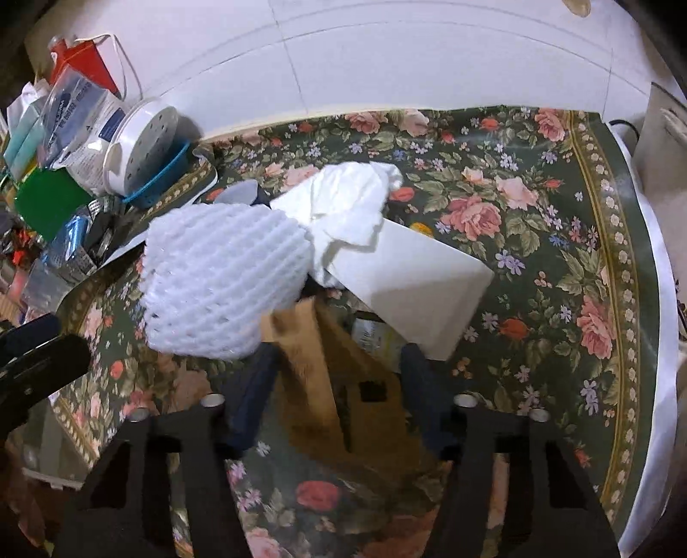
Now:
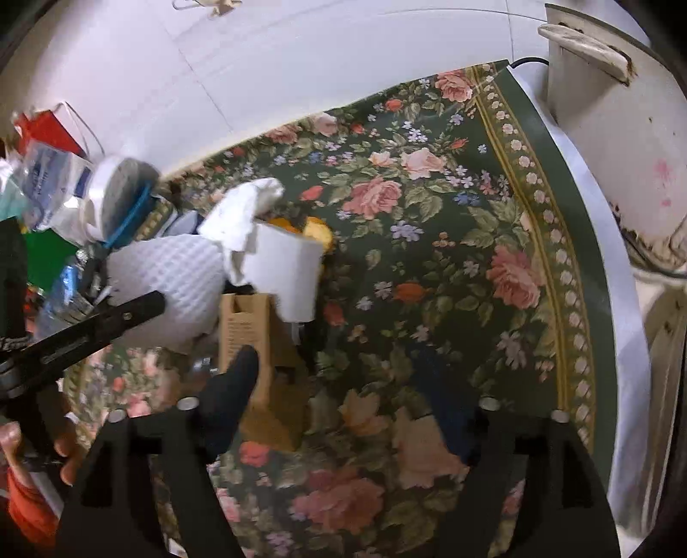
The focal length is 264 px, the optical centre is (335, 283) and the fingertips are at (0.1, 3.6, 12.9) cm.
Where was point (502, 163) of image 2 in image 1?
[596, 215]
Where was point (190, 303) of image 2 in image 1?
[254, 296]
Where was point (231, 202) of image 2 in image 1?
[339, 181]
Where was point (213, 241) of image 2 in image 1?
[298, 223]
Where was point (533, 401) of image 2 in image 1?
[597, 443]
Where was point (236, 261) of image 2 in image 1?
[328, 255]
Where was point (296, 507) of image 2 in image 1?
[361, 554]
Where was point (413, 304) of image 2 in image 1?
[519, 342]
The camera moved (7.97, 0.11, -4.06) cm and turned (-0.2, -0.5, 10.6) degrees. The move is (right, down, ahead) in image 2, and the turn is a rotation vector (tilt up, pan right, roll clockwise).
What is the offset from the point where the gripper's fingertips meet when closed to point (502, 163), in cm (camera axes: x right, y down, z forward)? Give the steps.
In image 1: (596, 215)
Lens distortion: too large to triangulate
Depth by eye ≈ 19.0 cm
Right of the camera ≈ 15.5 cm
Down from the camera ≈ -11.2 cm
From the fingertips = (right, down, depth) − fingertips = (15.5, -11.2, 19.0) − (0.1, 3.6, 12.9) = (15.4, -14.8, 6.1) cm
Between the fingers? no
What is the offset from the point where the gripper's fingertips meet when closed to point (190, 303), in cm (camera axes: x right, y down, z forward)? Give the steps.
In image 1: (254, 296)
Lens distortion: too large to triangulate
Depth by eye ≈ 18.3 cm
Right of the camera ≈ -11.3 cm
Down from the camera ≈ 1.5 cm
From the fingertips = (right, down, depth) − fingertips = (-11.3, 1.5, 18.3) − (0.1, 3.6, 12.9) = (-11.4, -2.1, 5.4) cm
Between the fingers? no
